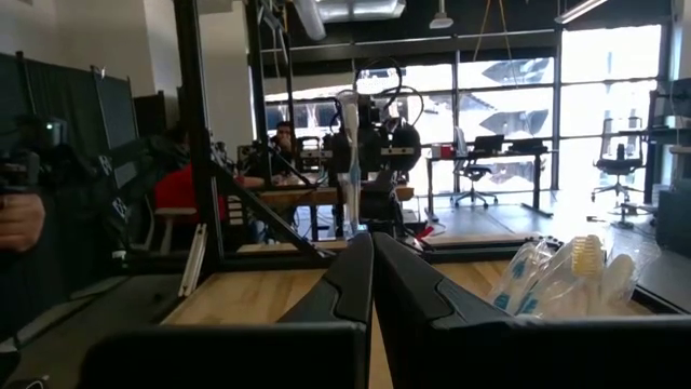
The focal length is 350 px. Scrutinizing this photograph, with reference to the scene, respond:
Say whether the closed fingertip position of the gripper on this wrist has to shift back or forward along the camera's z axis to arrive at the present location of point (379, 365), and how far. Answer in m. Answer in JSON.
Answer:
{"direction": "forward", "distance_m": 0.298}

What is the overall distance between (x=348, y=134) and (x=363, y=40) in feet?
12.655

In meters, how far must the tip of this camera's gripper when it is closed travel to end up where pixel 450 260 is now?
0.639

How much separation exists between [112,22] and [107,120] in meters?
1.061

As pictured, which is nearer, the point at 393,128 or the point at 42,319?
the point at 393,128

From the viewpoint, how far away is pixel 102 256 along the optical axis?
2.421 feet

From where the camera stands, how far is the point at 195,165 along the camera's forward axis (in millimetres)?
690

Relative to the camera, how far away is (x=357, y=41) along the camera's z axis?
3991 millimetres

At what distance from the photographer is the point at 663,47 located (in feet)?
12.424

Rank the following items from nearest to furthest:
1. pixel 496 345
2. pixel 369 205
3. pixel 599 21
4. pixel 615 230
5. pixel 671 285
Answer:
pixel 496 345 < pixel 369 205 < pixel 671 285 < pixel 615 230 < pixel 599 21

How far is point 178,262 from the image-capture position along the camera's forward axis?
2.460ft

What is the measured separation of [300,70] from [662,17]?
3.955m

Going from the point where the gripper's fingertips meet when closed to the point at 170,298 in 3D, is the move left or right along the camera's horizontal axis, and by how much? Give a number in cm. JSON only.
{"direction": "left", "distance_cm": 31.7}

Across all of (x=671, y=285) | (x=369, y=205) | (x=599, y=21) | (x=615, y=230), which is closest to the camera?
(x=369, y=205)

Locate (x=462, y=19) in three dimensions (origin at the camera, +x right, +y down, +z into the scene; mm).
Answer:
(1339, -1911, 3905)

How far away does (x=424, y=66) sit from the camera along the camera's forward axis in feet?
13.525

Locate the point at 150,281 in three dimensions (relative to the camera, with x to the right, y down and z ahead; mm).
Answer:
(-396, 187, 716)

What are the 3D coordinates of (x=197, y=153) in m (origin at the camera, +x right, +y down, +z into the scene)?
(-0.287, -0.072, 0.687)

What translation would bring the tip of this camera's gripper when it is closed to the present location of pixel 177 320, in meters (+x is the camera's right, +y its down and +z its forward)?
(-0.266, 0.182, 0.429)

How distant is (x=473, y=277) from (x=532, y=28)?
13.883 feet

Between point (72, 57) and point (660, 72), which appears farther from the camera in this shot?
point (660, 72)

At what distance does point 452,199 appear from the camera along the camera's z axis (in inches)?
158.45

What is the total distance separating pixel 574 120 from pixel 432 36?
1925mm

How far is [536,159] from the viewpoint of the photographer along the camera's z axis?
3872mm

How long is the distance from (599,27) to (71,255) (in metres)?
5.494

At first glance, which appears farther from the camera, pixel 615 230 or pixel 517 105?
pixel 517 105

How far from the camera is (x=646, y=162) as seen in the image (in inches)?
135.62
